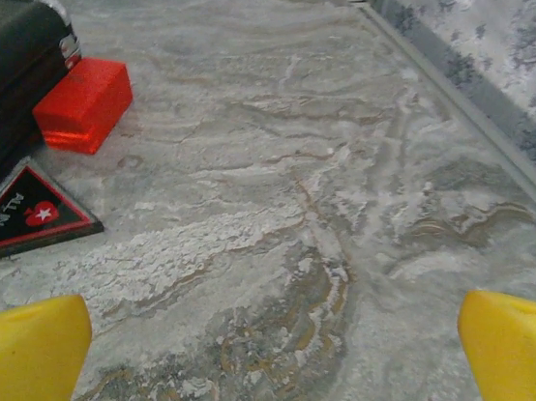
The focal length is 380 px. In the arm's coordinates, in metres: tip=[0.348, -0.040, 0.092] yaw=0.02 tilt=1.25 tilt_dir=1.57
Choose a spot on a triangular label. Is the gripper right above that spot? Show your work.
Triangular label: pixel (23, 215)
Going straight down, the gripper lands at: (265, 399)
Error right in the picture ≈ -0.120 m
Error up in the picture ≈ 0.077 m
Picture right, in the arm's axes = (cos(yaw), sin(yaw)) = (cos(0.02), sin(0.02)) = (1.000, 0.020)
Picture up, in the arm's axes = (-sin(yaw), cos(yaw)) = (-0.020, 1.000)
Move = error right × picture right + error up × picture up = -0.120 × (1.000, 0.020) + 0.077 × (-0.020, 1.000) = (-0.122, 0.075) m
New position = tip + move = (0.348, -0.040) + (-0.122, 0.075) = (0.226, 0.035) m
Distance to move = √((-0.122)² + 0.075²) = 0.143 m
Lined up (within 0.02 m)? 0.143 ≥ 0.02, so no
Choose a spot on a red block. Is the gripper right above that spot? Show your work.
Red block: pixel (82, 104)
Going straight down, the gripper lands at: (265, 399)
Error right in the picture ≈ -0.106 m
Error up in the picture ≈ 0.139 m
Picture right, in the arm's axes = (cos(yaw), sin(yaw)) = (cos(0.02), sin(0.02)) = (1.000, 0.020)
Picture up, in the arm's axes = (-sin(yaw), cos(yaw)) = (-0.020, 1.000)
Move = error right × picture right + error up × picture up = -0.106 × (1.000, 0.020) + 0.139 × (-0.020, 1.000) = (-0.109, 0.137) m
New position = tip + move = (0.348, -0.040) + (-0.109, 0.137) = (0.239, 0.097) m
Distance to move = √((-0.109)² + 0.137²) = 0.175 m
Lined up (within 0.02 m)? 0.175 ≥ 0.02, so no
